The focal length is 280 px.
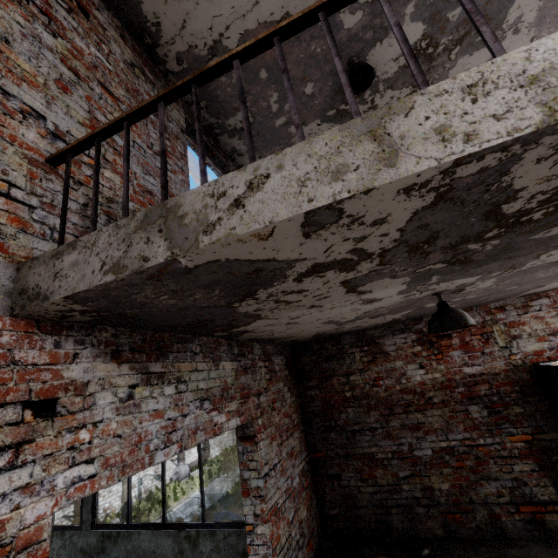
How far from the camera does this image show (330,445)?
16.4 feet

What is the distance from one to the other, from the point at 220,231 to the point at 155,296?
2.38ft

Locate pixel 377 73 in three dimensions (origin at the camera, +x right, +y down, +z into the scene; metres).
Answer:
(1.51, -3.13, 4.25)

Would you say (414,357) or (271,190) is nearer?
(271,190)

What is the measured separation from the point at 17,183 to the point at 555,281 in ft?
18.0

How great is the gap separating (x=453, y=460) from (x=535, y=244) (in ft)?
13.3

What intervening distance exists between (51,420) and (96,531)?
486 centimetres

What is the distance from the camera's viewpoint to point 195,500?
2000 centimetres

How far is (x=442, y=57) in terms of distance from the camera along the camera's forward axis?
4.18 meters

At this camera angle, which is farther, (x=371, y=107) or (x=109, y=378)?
(x=371, y=107)

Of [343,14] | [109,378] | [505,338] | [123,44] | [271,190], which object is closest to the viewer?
[271,190]

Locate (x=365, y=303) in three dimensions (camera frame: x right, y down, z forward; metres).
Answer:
(0.89, 0.25, 2.85)

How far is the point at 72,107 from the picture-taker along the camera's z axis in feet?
7.36

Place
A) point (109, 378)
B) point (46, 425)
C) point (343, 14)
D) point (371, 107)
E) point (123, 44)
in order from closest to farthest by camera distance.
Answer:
point (46, 425) < point (109, 378) < point (123, 44) < point (343, 14) < point (371, 107)

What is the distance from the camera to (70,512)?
17781 millimetres

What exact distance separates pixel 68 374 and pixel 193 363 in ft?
3.92

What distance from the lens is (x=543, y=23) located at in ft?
13.0

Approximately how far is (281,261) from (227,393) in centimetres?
234

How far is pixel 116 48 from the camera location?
2.98m

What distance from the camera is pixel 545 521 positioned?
12.6 ft

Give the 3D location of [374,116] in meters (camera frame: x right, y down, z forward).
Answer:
(0.34, -0.59, 1.00)

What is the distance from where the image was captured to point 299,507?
4121 millimetres

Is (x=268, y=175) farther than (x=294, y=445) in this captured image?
No
